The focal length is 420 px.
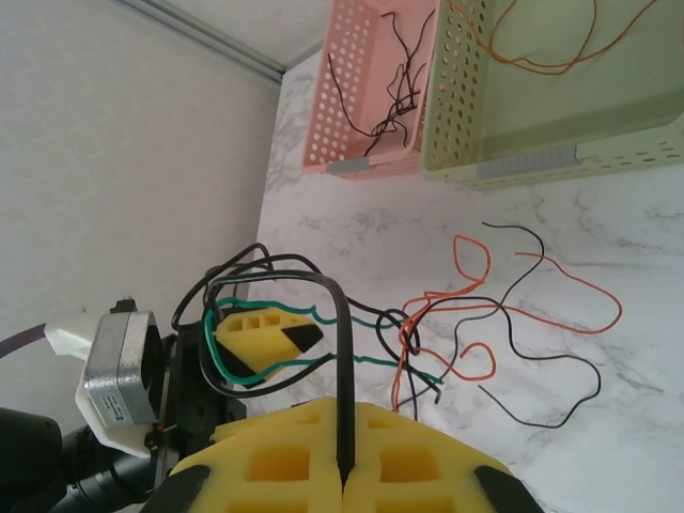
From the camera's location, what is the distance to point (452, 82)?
0.43 m

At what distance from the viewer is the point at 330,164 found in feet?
1.71

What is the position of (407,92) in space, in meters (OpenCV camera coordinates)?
(0.086, -0.221, 0.554)

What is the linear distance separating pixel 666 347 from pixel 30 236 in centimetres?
79.4

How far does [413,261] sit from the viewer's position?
501 millimetres

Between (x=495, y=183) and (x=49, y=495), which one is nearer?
(x=49, y=495)

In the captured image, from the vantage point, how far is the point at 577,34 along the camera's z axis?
38.8 cm

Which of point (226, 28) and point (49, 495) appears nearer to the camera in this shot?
point (49, 495)

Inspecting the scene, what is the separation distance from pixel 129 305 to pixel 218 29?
772 millimetres

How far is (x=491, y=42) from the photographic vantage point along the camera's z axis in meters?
0.46

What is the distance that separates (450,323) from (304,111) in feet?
1.65

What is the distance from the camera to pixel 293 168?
763 mm

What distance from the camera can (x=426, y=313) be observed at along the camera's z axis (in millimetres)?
470

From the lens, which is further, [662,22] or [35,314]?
[35,314]

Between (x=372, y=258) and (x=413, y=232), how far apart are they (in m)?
0.07

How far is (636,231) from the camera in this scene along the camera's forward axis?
12.87 inches

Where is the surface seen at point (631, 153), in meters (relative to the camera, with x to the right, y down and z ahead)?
(0.204, -0.075, 0.295)
